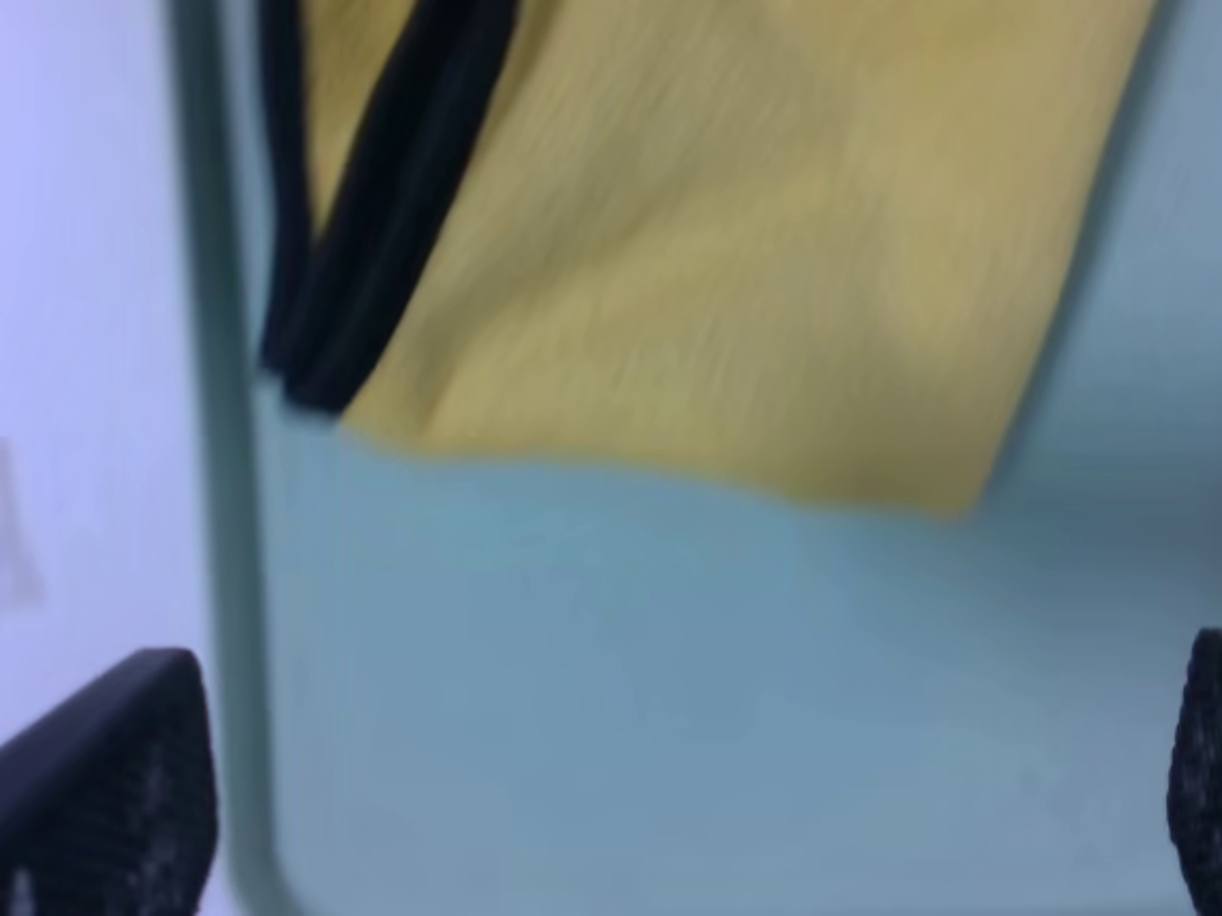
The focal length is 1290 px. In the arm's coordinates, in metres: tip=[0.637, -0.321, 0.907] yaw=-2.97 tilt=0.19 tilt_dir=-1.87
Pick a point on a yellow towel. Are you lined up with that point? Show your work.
Yellow towel: pixel (756, 247)
Spot straight below the gripper: (603, 405)
Offset right in the image ≈ 0.031 m
Offset up in the image ≈ 0.031 m
Image right, in the arm's axes = (cos(yaw), sin(yaw)) = (cos(-2.97), sin(-2.97)) = (-0.985, -0.171)
Image up, in the arm's axes = (-sin(yaw), cos(yaw)) = (0.171, -0.985)
Move = offset right × image right + offset up × image up = 0.031 × (-0.985, -0.171) + 0.031 × (0.171, -0.985) = (-0.025, -0.036) m
Target = tip + move = (0.637, -0.321) + (-0.025, -0.036) = (0.612, -0.357) m
Length of the move = √((-0.025)² + (-0.036)²) = 0.044 m
Lined up (within 0.02 m)? 0.044 ≥ 0.02, so no
